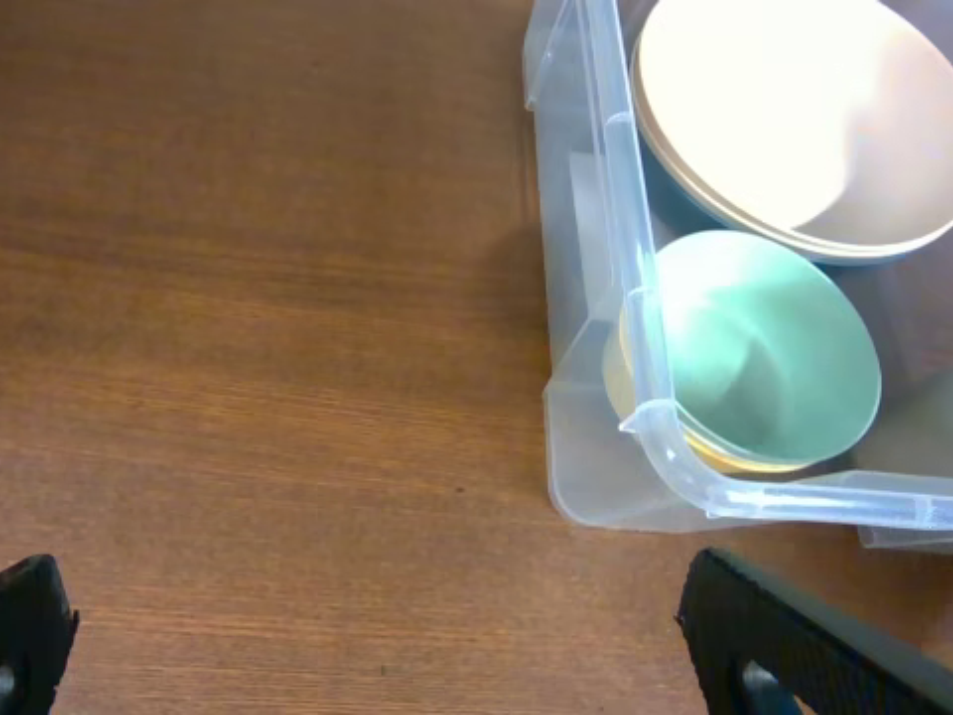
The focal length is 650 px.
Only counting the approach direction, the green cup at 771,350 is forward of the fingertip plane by 24.7cm.
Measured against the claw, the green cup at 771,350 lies right.
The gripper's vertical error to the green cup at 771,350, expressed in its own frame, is 7.8cm down.
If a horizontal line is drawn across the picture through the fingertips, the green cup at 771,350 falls above it.
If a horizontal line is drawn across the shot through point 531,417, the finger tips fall below it.
